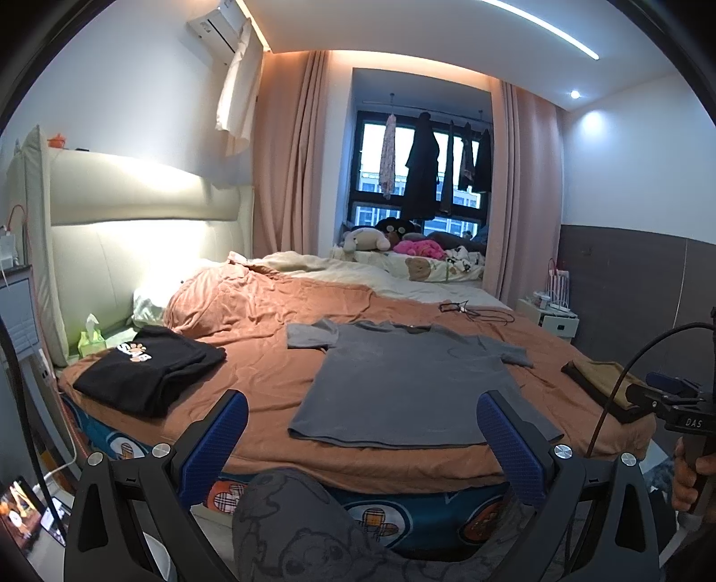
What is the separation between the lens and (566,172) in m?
1.70

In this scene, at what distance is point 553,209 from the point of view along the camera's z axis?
1.76 metres

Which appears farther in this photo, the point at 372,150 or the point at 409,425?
the point at 372,150

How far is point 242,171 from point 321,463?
1.93 m

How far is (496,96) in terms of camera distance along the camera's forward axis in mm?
1523

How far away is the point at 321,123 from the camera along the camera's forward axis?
1.68m

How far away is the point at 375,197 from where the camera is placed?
273.8 centimetres

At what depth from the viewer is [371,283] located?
4.781 ft

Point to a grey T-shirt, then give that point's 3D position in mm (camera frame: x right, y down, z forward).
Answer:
[412,381], at (132, 180, 648)

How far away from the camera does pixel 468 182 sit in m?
2.20

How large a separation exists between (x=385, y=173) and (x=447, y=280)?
1.04 metres

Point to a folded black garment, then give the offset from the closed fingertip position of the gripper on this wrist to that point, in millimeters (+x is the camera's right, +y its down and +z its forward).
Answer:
(148, 367), offset (-423, 86, 293)

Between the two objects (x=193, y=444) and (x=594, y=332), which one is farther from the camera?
(x=594, y=332)

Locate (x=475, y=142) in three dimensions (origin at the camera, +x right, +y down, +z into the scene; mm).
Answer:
(1140, -1606, 2142)

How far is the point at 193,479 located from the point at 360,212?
293.8cm

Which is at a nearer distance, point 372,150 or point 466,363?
point 466,363

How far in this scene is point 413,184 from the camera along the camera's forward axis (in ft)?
7.46

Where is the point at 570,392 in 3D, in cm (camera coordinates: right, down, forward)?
(60.7, 24.2, 58.5)

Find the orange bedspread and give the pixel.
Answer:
[269,372]

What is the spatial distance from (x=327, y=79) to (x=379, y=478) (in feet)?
7.80
